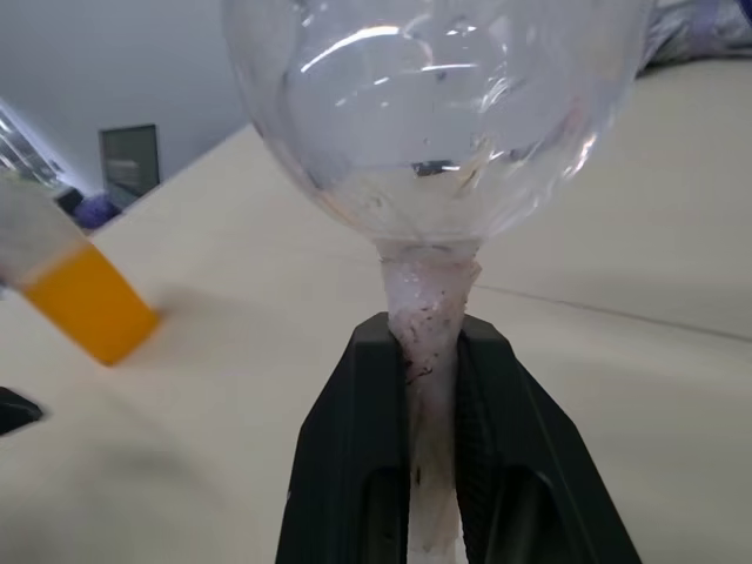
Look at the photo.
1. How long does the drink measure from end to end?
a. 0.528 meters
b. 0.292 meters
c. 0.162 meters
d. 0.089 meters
d
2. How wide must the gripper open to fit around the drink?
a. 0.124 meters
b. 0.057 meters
b
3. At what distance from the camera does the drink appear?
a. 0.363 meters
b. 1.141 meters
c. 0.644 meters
a
